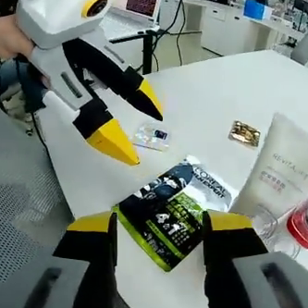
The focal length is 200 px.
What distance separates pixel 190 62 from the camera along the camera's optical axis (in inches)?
91.51

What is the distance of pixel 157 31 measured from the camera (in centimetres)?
44.8

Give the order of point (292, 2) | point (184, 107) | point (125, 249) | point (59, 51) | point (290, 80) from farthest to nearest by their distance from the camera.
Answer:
point (292, 2) > point (290, 80) > point (184, 107) > point (125, 249) > point (59, 51)

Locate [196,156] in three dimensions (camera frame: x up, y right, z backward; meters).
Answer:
(-0.005, 0.072, -0.326)

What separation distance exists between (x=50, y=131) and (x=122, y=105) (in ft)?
0.55

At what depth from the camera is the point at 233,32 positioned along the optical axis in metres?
2.12

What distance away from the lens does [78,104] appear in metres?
0.14

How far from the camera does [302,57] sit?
4.264ft

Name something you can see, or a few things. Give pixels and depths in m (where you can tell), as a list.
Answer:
- little clear sachet [149,136]
- tube [279,168]: 0.119 m

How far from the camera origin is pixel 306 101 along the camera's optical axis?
0.48 meters

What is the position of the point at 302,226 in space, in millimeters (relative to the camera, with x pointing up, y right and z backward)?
(-61, 113, -112)

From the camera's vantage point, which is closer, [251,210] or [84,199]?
[251,210]

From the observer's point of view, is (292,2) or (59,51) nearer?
(59,51)

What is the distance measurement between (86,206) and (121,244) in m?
0.07

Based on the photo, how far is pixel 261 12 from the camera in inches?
70.82

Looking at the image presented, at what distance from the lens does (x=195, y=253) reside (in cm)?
21.7

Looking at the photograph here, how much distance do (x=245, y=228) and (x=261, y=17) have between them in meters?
2.94

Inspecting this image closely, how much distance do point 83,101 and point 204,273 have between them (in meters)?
0.23
